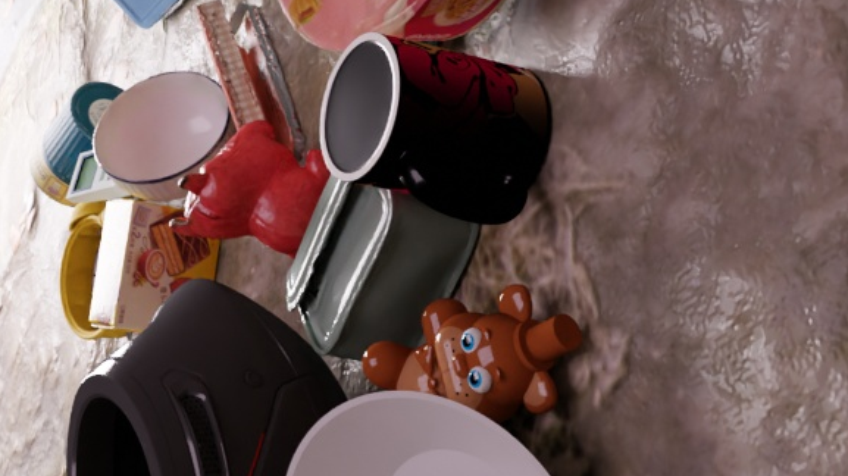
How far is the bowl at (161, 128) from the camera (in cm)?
110.3
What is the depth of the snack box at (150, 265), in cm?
109.9
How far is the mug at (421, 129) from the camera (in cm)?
73.2
